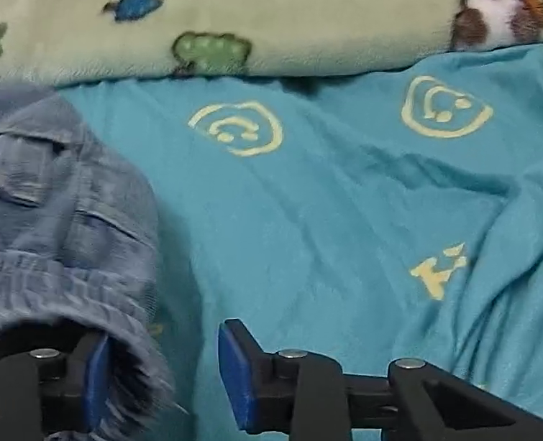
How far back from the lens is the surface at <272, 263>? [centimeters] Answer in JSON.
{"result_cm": 27.9}
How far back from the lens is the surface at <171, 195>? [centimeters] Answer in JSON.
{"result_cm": 32.6}
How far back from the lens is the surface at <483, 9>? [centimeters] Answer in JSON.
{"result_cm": 41.4}
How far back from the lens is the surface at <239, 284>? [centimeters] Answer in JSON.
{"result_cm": 26.5}
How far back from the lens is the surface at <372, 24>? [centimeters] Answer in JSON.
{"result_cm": 43.2}
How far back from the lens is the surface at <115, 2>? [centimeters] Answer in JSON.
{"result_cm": 47.8}
